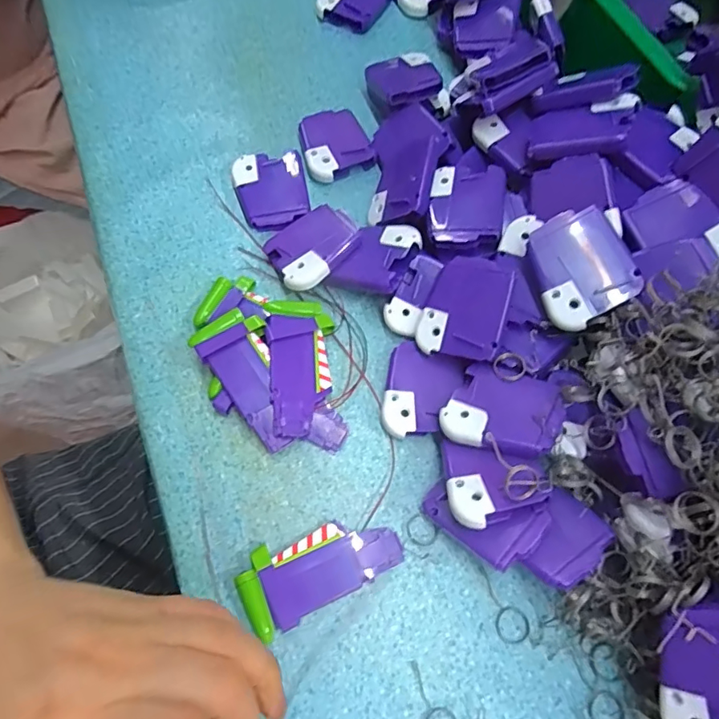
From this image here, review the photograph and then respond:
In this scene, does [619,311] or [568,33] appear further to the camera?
[568,33]

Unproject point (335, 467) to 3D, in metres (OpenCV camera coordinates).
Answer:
(-0.015, 0.066, 0.307)

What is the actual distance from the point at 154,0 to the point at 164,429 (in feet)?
1.308

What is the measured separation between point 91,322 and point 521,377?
62.6 centimetres

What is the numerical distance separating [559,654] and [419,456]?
5.07 inches

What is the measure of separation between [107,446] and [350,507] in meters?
0.218

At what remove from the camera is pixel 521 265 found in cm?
31.5

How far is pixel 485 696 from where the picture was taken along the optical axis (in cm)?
26.6

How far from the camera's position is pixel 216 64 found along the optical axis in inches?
16.74

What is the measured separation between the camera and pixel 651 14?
0.448 m

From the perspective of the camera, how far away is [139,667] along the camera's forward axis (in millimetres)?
175

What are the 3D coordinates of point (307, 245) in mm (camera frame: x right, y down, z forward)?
(-35, -77, 343)

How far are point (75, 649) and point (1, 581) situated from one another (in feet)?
0.161

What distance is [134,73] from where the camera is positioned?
0.420m

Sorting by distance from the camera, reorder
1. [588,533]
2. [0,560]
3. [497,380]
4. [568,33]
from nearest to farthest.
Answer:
1. [0,560]
2. [588,533]
3. [497,380]
4. [568,33]

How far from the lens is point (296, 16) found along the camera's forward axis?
0.452 m

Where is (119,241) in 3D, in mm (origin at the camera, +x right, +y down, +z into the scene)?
(-172, -84, 360)

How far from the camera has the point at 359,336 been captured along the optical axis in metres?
0.340

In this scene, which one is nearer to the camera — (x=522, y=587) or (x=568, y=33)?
(x=522, y=587)

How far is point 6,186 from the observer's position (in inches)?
25.55

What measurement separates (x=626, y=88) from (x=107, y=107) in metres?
0.380

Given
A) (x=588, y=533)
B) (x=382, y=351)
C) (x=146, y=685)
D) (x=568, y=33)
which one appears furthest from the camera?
(x=568, y=33)

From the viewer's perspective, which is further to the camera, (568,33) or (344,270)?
(568,33)
